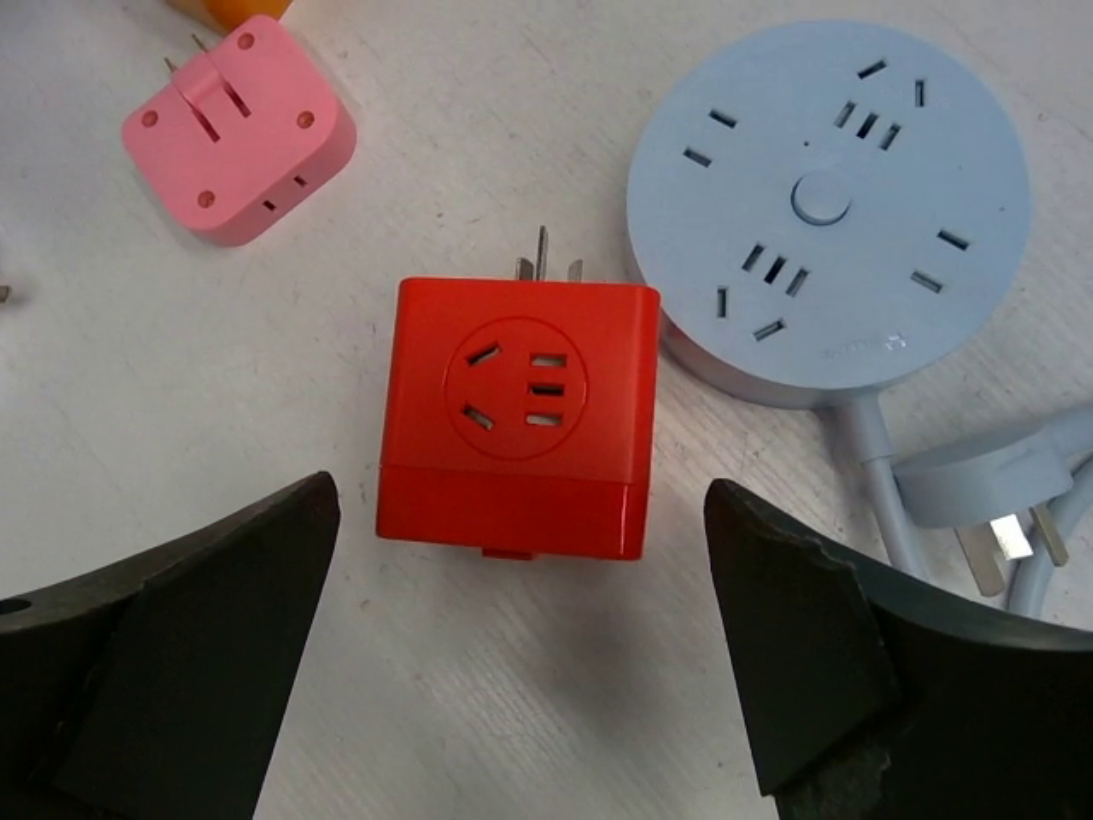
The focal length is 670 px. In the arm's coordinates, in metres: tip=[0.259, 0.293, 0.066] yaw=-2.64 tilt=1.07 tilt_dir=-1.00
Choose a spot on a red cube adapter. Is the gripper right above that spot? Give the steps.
Red cube adapter: pixel (521, 415)
Going straight down, the gripper lands at: (518, 494)
Offset right in the image ~ 0.003 m
Offset up in the image ~ 0.016 m
Image right, in the arm's axes = (cos(yaw), sin(yaw)) = (cos(-2.64), sin(-2.64)) = (-0.877, -0.481)
Image up, in the arm's axes = (-sin(yaw), cos(yaw)) = (0.481, -0.877)
Move = offset right * image right + offset up * image up = 0.003 * (-0.877, -0.481) + 0.016 * (0.481, -0.877) = (0.005, -0.015) m
Target = tip + move = (0.259, 0.293) + (0.005, -0.015) = (0.264, 0.278) m
Length of the move = sqrt(0.005**2 + (-0.015)**2) = 0.016 m
Lined up (within 0.02 m)? 0.016 < 0.02, so yes
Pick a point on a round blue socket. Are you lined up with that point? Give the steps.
Round blue socket: pixel (830, 207)
Going straight down, the gripper lands at: (518, 494)
Offset right in the image ~ 0.076 m
Offset up in the image ~ 0.072 m
Image right, in the arm's axes = (cos(yaw), sin(yaw)) = (cos(-2.64), sin(-2.64)) = (-0.877, -0.481)
Image up, in the arm's axes = (-sin(yaw), cos(yaw)) = (0.481, -0.877)
Move = offset right * image right + offset up * image up = 0.076 * (-0.877, -0.481) + 0.072 * (0.481, -0.877) = (-0.032, -0.100) m
Target = tip + move = (0.259, 0.293) + (-0.032, -0.100) = (0.227, 0.193) m
Length of the move = sqrt((-0.032)**2 + (-0.100)**2) = 0.105 m
Lined up (within 0.02 m)? 0.105 >= 0.02, so no
